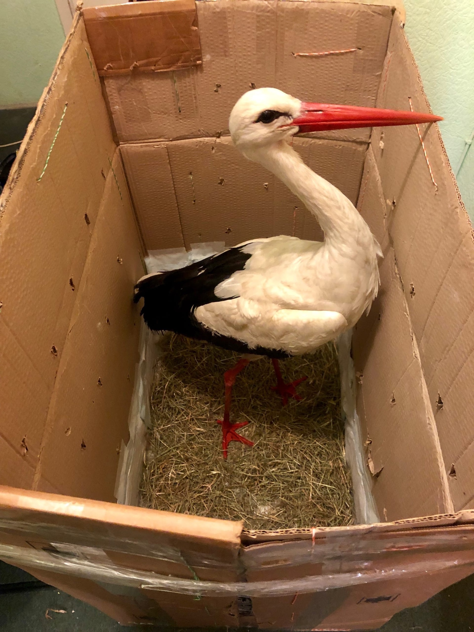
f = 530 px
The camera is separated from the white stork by 42.4 inches.
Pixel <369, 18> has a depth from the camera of 40.7 inches.
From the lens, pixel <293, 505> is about 49.8 inches away.
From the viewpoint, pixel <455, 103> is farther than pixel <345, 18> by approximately 12.8 inches.
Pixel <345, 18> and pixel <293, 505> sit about 41.5 inches from each other.
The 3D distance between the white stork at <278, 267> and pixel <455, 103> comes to 27.9 inches.
